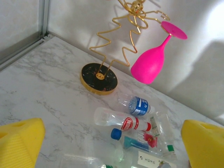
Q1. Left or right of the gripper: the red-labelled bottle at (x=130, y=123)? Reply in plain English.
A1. To bring the tool in line with the red-labelled bottle at (x=130, y=123), nudge it right.

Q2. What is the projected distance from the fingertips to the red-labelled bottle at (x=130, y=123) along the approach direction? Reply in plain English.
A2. Moving straight along its axis, the tool tip reaches the level of the red-labelled bottle at (x=130, y=123) after 24.3 cm.

